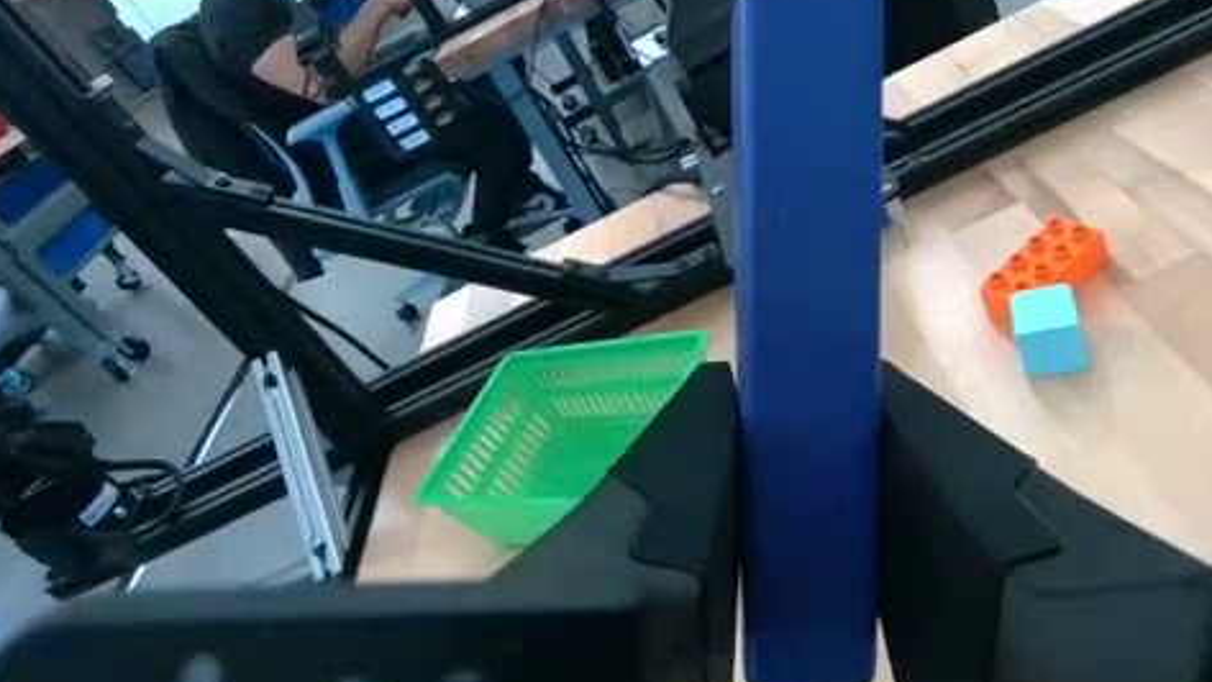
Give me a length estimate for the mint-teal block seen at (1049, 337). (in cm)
About 4.1 centimetres.
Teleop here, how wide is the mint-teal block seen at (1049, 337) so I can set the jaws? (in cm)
About 2.8 centimetres.
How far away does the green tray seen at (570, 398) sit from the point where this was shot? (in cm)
About 49.9 centimetres.
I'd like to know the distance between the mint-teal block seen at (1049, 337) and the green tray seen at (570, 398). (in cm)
About 27.5 centimetres.
